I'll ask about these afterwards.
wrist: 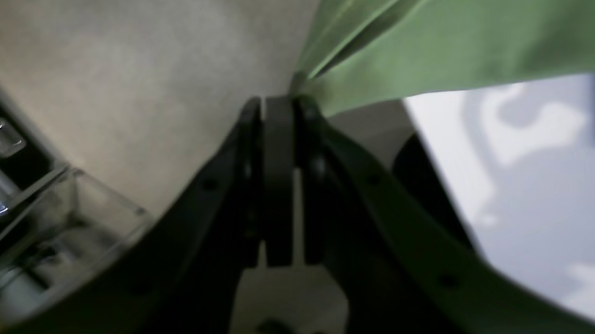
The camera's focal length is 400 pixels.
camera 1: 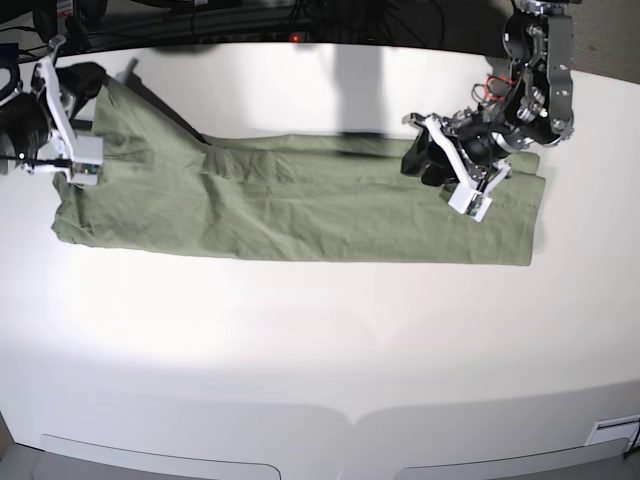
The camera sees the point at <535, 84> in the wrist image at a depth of 240 millimeters.
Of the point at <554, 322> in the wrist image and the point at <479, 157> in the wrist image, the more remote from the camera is the point at <479, 157> in the wrist image.
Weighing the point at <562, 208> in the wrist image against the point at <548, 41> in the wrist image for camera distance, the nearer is the point at <548, 41> in the wrist image.
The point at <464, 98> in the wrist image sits 258 millimeters from the camera.
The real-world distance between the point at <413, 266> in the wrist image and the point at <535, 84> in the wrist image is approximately 226 millimeters.
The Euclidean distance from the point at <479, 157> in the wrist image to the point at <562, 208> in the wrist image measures 68 millimeters.
